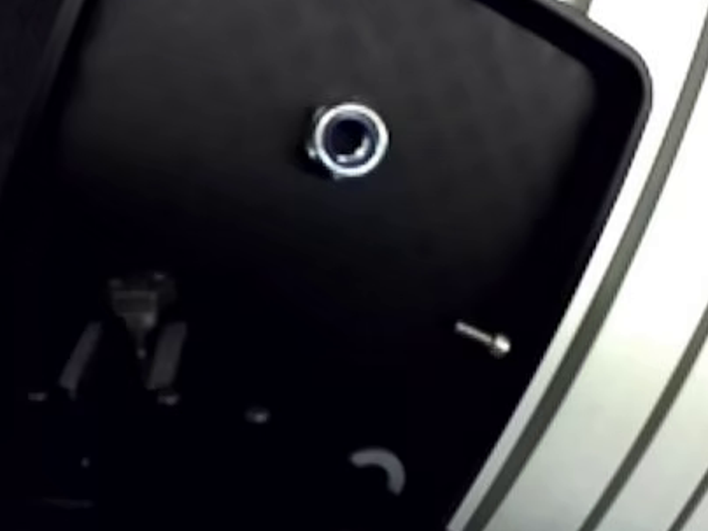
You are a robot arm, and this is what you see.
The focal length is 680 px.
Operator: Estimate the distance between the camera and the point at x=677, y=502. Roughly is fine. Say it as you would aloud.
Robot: twenty-four centimetres
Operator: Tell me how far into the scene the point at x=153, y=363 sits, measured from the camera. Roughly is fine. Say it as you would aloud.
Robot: fifteen centimetres
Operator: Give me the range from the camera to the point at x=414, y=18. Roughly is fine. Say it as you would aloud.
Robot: seventeen centimetres
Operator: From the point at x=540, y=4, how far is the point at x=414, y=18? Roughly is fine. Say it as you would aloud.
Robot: three centimetres
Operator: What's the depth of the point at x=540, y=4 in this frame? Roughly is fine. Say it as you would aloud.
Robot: sixteen centimetres
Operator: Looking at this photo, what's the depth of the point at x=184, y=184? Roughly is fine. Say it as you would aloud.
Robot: seventeen centimetres
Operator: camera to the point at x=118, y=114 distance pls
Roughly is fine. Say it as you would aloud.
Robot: sixteen centimetres
